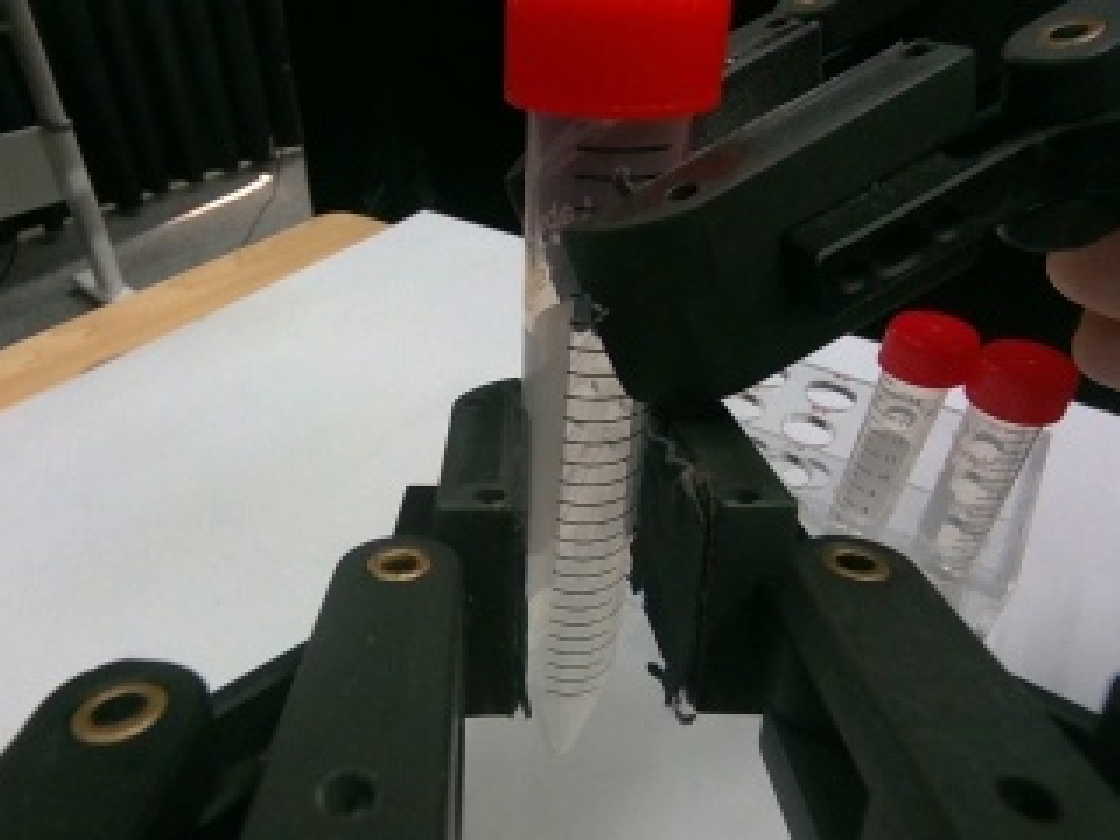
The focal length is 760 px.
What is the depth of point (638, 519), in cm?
9.3
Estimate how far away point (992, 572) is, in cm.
19.8
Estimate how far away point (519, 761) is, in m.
0.229
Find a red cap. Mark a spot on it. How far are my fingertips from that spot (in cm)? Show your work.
Where the fingertips would meet: pixel (575, 471), depth ≈ 11.4 cm
Red cap: pixel (610, 61), depth ≈ 6.6 cm
Forward = object depth − fingertip depth = 6.6 − 11.4 = -4.8 cm
Right of the fingertips ≈ -0.1 cm
Down from the fingertips ≈ -3.9 cm
Distance = √(forward² + right² + down²) = √((-4.8)² + (-0.1)² + (-3.9)²) = 6.2 cm
